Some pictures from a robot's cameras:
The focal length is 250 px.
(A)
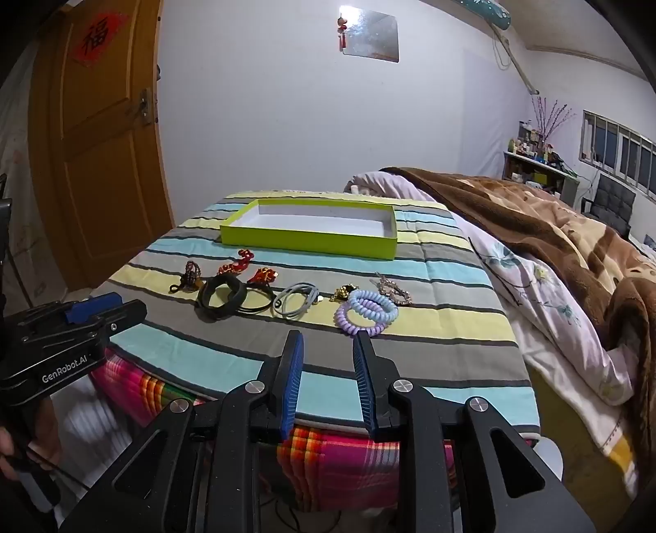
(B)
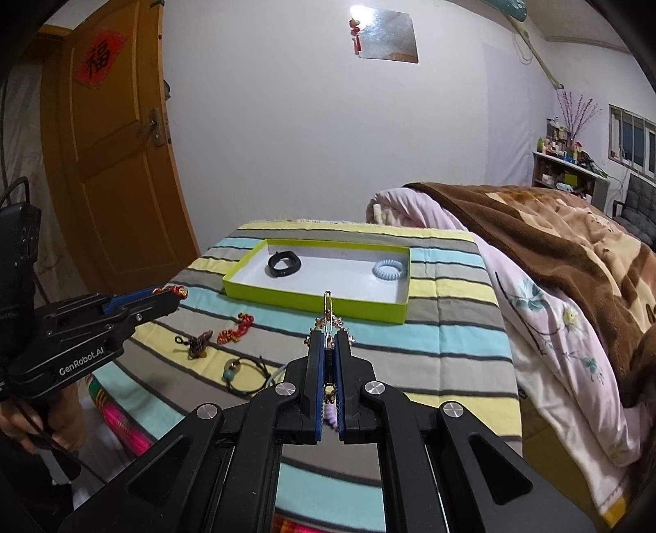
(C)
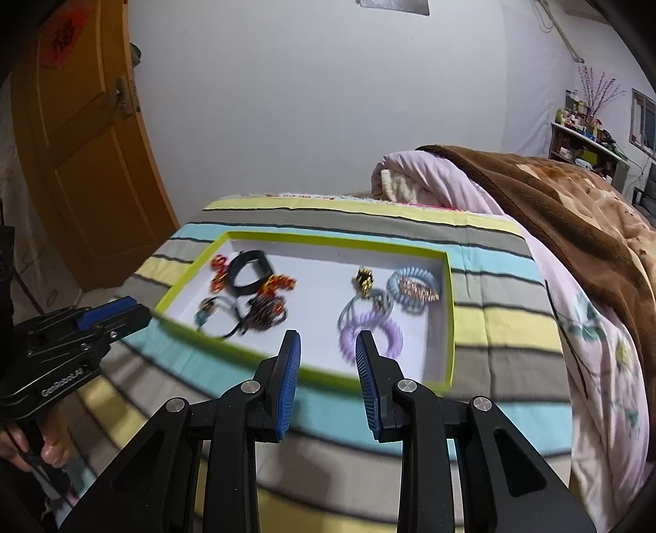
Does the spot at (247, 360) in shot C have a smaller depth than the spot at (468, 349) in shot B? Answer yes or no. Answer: Yes.
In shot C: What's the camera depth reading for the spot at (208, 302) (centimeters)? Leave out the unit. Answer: 25.3
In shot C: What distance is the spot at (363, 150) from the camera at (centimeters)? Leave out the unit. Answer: 121.6
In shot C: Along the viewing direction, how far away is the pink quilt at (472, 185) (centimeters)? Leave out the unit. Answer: 45.7
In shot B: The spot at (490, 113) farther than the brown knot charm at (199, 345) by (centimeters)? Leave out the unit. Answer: 98.7
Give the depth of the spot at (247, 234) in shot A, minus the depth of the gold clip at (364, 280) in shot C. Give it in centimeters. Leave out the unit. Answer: 12.2
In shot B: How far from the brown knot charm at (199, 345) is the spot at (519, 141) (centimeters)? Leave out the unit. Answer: 243.2
